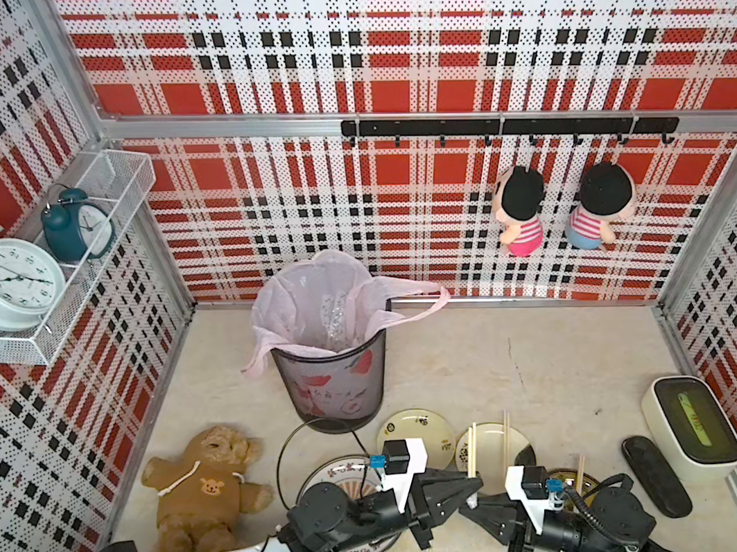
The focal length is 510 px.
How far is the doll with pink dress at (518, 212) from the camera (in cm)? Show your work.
Edges: (518, 166), (518, 257)
True span ≈ 17.6 cm
Span in pixels = 257 - 166 = 91 px
Distance = focal length * true span / span in pixels = 510 * 17.6 / 91 = 98.6 cm
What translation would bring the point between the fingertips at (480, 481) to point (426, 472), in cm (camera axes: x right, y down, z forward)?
-6.9, -1.3, -0.4
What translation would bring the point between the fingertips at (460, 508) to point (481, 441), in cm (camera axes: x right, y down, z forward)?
7.1, -4.0, 29.4
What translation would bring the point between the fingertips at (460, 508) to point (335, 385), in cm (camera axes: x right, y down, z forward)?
-19.8, -15.7, 17.8
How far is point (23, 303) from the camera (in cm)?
64.3
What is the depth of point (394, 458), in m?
0.569
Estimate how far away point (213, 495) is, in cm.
85.3
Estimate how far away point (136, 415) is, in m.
1.070
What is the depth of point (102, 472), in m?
0.946
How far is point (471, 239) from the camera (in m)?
1.167
